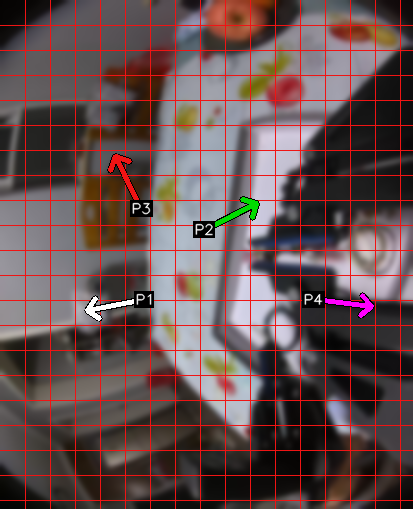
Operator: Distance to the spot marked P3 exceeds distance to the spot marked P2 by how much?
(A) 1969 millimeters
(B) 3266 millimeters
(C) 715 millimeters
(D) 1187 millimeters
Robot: C
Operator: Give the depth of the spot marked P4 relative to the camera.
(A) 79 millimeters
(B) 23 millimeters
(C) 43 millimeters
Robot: C
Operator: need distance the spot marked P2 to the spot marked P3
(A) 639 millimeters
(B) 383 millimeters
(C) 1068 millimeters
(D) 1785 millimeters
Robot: C
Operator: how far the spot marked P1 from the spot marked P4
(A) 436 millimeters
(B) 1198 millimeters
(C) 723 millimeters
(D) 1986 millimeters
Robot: B
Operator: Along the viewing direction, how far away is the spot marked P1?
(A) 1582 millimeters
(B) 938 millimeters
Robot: B
